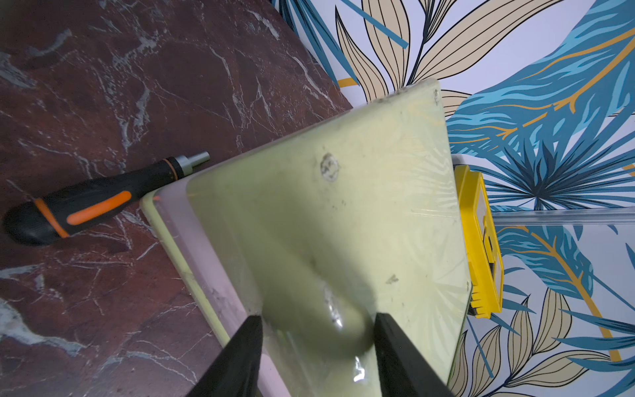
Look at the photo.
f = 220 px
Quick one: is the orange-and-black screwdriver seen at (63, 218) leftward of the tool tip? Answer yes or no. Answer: Yes.
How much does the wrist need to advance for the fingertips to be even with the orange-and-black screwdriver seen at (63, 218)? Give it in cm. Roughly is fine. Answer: 8 cm.
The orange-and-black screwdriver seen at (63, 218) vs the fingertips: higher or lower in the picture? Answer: Higher.
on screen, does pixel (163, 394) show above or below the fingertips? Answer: Below.
